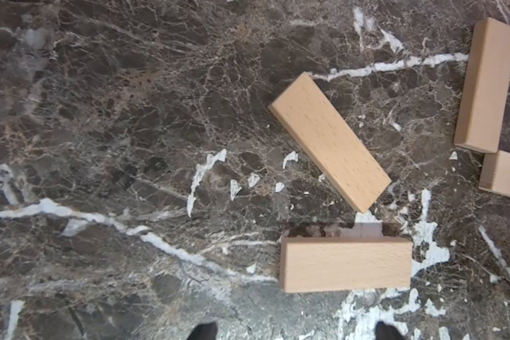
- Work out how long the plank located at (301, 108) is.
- roughly 8.9 centimeters
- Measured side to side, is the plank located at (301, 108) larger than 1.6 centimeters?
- yes
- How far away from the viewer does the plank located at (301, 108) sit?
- roughly 20.8 centimeters
